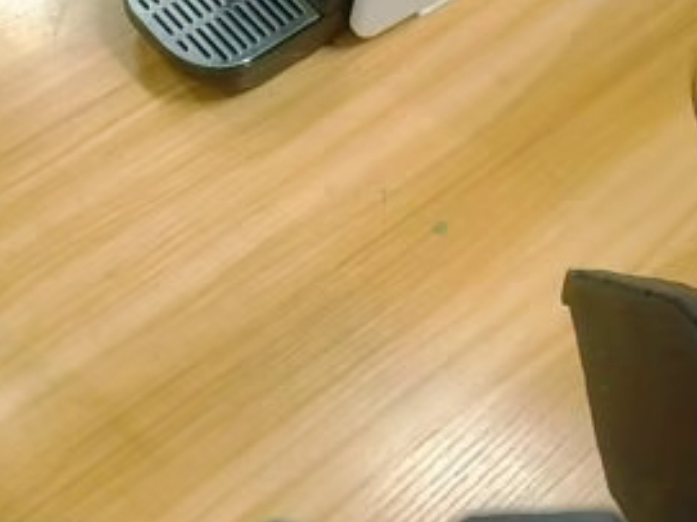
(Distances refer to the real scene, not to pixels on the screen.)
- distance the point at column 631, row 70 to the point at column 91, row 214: 301 millimeters
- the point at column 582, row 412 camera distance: 352 millimeters
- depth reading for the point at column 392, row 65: 425 millimeters
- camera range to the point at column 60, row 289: 328 millimeters
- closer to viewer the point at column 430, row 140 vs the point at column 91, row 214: The point at column 91, row 214
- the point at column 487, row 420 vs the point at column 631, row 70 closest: The point at column 487, row 420
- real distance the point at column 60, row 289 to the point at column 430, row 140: 199 millimeters
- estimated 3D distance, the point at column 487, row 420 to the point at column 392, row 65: 195 millimeters
